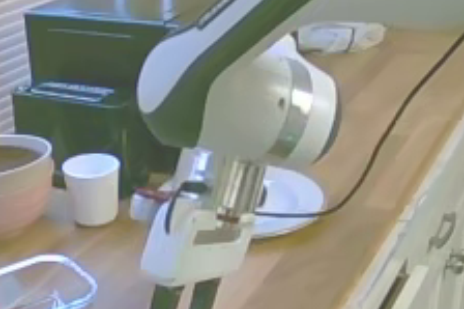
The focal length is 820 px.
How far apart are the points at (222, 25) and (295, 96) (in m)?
0.106
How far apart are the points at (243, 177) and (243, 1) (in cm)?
22.3
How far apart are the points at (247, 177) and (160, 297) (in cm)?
14.3
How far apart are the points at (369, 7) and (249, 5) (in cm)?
8.8
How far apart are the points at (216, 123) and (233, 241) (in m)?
0.222
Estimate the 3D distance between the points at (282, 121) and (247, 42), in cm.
10.7
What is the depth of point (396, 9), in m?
0.540
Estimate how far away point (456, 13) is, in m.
0.533
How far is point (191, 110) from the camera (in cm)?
66.0
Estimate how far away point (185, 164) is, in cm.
80.1
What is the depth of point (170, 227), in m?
0.744
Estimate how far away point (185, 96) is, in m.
0.652
